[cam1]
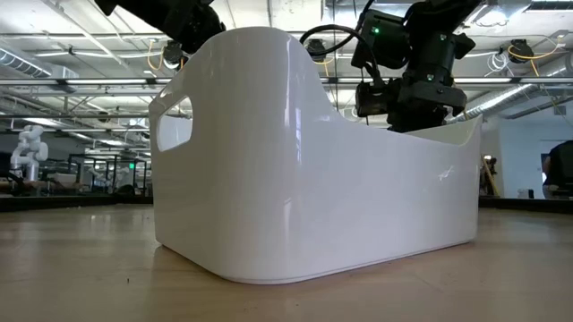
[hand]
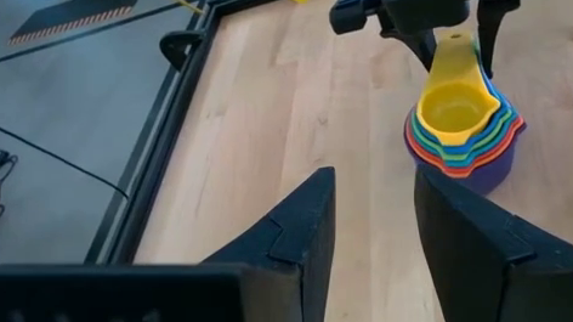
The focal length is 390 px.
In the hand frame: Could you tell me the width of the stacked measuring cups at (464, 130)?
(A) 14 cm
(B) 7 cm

(B) 7 cm

